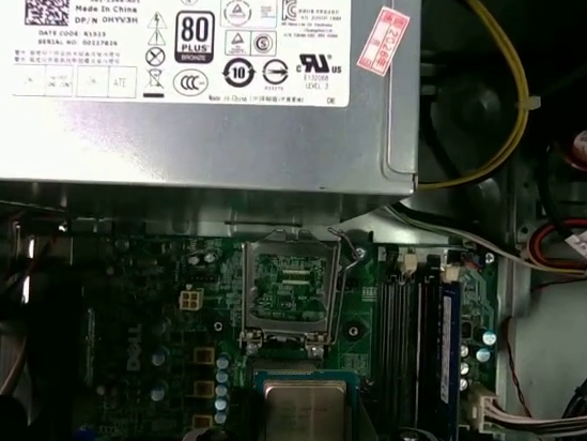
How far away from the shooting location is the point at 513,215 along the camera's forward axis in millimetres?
246

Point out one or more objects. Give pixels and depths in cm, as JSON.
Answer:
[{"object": "motherboard", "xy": [153, 329], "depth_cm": 23.0}, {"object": "labelled power supply", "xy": [174, 135], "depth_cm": 9.5}, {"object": "open socket", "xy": [287, 286], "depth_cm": 23.4}]

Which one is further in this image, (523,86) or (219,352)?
(219,352)

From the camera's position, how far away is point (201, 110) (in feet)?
0.313

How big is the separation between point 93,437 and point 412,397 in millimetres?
178

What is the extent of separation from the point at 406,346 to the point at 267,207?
0.450ft

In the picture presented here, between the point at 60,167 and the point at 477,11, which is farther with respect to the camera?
the point at 477,11

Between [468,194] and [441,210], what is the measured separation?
1.9 centimetres

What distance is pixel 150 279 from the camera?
0.762 feet

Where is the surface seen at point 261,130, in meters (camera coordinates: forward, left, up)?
(0.096, 0.007, 0.020)

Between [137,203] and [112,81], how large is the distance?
55 mm

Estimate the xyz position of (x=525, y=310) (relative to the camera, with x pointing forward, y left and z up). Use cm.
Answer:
(24.6, -13.5, -5.3)

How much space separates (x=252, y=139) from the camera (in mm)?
96

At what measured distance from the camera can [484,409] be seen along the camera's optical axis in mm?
210

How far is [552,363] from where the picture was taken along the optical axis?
24.8cm

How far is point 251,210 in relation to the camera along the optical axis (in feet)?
0.521

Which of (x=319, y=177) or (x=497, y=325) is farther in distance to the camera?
(x=497, y=325)

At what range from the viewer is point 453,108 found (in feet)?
0.835
